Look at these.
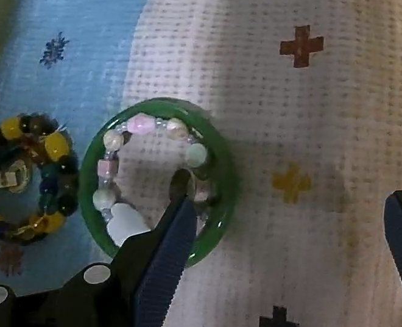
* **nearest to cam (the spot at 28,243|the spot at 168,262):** the spot at 168,262
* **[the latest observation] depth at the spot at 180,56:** 170 mm
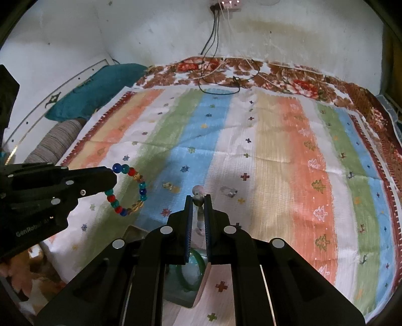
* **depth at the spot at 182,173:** 359 mm
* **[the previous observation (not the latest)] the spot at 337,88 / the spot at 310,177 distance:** 39 mm
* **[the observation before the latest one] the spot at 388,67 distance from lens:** 139 mm
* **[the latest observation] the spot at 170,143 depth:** 433 mm
